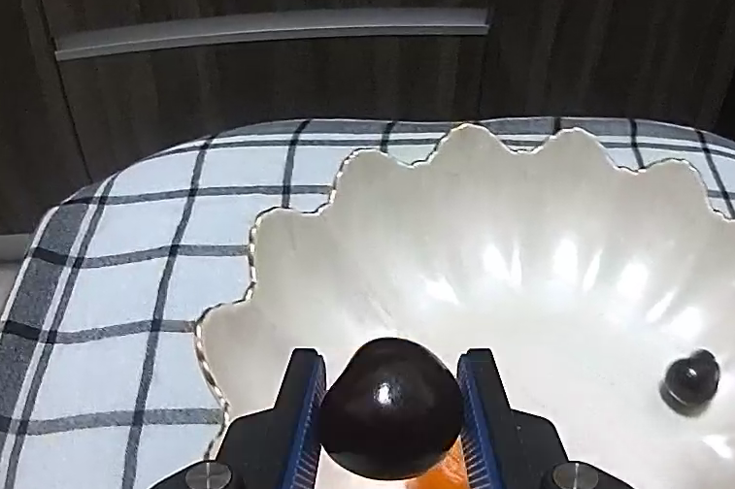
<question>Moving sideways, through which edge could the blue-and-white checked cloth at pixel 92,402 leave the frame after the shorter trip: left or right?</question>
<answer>Left.</answer>
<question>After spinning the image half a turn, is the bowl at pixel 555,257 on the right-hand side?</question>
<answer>No.</answer>
